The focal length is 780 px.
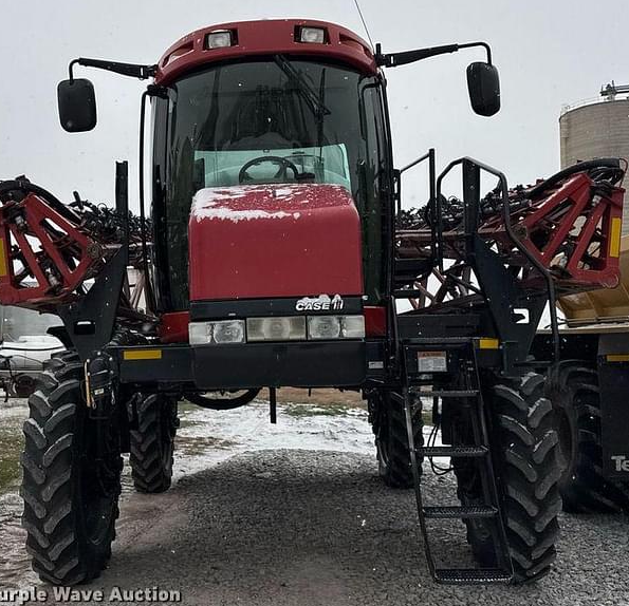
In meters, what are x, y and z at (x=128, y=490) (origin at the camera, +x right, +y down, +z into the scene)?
(-1.73, 1.75, 7.25)

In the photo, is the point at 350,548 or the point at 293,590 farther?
the point at 350,548

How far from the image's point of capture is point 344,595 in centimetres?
419

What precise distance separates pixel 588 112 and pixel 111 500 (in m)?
21.2

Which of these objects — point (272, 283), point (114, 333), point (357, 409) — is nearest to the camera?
point (272, 283)

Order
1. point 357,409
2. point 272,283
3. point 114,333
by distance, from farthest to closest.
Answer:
1. point 357,409
2. point 114,333
3. point 272,283

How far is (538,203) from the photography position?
4.78m

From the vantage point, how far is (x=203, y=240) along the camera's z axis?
4054 mm

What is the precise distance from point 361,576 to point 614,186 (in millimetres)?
2727

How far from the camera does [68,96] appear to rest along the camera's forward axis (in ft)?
15.2

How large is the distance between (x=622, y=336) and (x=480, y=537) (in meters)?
2.23

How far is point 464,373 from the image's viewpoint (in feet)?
14.2

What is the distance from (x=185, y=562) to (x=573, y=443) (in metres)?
3.26

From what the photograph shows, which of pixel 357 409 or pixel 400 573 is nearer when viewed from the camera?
pixel 400 573

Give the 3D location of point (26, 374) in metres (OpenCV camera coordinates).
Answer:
(-5.14, 1.28, 13.87)

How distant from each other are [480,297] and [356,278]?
1.33 metres

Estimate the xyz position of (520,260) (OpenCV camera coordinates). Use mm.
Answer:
(1242, -258, 4698)

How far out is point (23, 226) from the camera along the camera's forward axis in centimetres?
450

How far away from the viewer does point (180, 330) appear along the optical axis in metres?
4.56

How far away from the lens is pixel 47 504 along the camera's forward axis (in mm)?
4123

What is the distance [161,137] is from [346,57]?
122 centimetres

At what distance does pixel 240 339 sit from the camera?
13.0ft

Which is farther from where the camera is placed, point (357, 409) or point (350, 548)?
point (357, 409)
